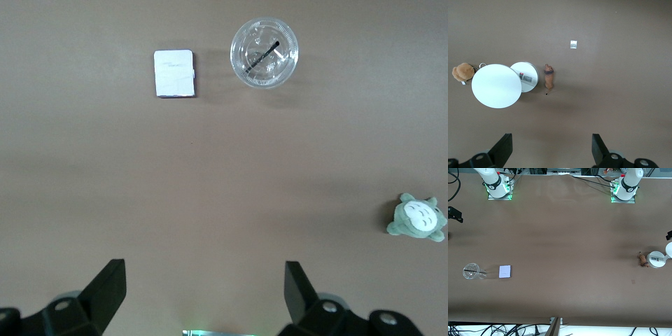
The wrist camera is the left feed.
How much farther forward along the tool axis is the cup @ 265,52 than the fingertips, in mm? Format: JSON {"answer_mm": 256}
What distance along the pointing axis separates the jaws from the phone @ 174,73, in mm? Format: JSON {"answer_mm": 380}
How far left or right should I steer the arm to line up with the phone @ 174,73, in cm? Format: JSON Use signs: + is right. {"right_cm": -8.5}
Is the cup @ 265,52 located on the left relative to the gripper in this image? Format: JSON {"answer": false}
